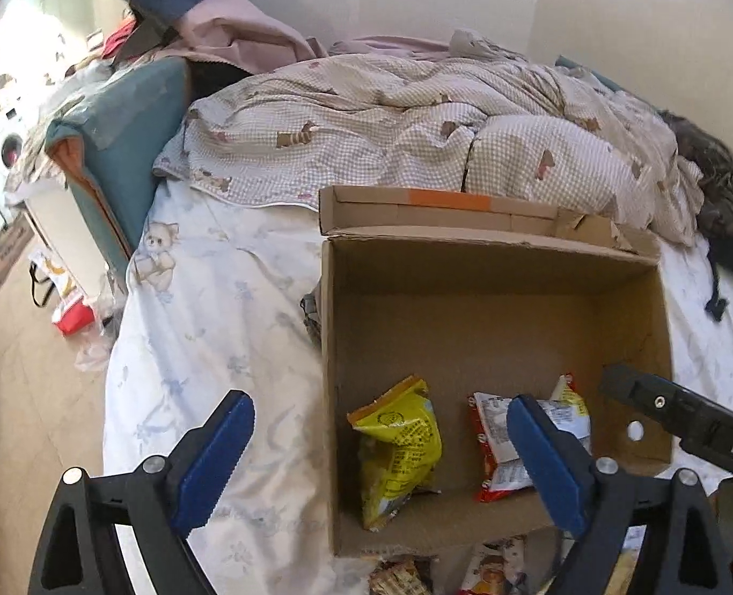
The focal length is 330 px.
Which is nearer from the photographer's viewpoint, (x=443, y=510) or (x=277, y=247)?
(x=443, y=510)

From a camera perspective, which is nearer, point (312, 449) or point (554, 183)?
point (312, 449)

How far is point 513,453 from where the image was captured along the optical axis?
21.8 centimetres

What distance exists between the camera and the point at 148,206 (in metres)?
0.437

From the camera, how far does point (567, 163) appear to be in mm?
375

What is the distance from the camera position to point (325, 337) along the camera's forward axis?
169 millimetres

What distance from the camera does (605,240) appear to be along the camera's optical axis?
276 mm

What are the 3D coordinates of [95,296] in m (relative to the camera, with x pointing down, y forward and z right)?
(-0.008, 0.672, -0.737)

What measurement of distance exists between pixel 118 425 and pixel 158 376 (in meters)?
0.072

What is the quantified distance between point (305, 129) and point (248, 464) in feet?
1.618

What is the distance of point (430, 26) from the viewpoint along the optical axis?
1098 millimetres

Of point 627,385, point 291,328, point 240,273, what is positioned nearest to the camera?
point 627,385

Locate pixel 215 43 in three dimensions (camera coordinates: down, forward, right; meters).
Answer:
(-0.611, 0.555, -0.368)

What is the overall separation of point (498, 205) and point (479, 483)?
30.2 cm

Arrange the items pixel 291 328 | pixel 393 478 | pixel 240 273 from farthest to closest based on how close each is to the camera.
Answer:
1. pixel 240 273
2. pixel 291 328
3. pixel 393 478

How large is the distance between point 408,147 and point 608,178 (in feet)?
0.992

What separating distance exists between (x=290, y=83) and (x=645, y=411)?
672 millimetres

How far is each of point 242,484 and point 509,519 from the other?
203 mm

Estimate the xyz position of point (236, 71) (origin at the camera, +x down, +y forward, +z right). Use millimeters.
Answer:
(-549, 618, -320)

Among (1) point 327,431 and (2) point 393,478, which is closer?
(1) point 327,431

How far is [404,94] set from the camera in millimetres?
497

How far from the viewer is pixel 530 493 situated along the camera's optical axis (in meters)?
0.198

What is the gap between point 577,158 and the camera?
1.208 feet
